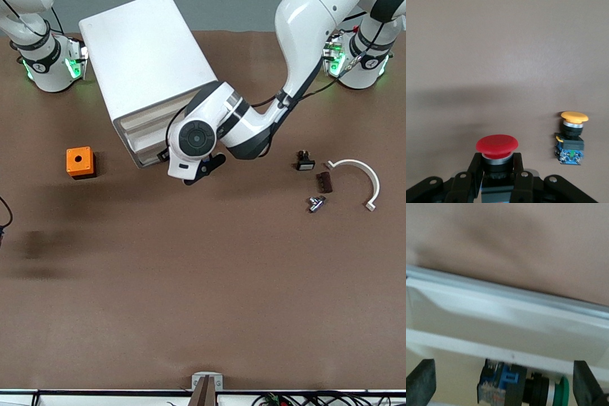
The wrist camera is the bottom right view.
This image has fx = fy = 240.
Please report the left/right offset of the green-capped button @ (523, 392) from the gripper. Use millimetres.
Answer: right 14
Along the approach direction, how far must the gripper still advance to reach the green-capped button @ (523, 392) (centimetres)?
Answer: 3.1
